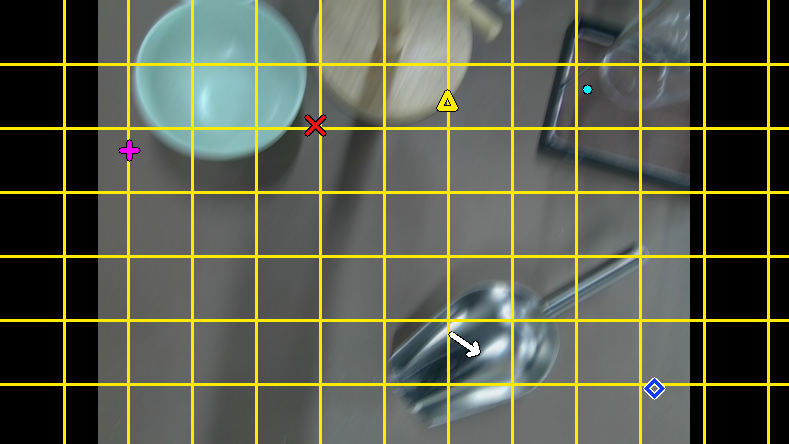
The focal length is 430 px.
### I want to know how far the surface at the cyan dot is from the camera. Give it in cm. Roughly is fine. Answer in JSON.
{"estimate_cm": 41}

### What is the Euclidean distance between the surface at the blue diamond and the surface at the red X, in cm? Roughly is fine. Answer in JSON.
{"estimate_cm": 40}

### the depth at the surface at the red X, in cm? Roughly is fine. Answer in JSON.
{"estimate_cm": 40}

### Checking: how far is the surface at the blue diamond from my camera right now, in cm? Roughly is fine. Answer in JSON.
{"estimate_cm": 40}

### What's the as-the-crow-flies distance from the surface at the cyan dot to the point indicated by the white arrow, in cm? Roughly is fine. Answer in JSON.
{"estimate_cm": 27}

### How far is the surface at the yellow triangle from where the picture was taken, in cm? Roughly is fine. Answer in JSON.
{"estimate_cm": 41}

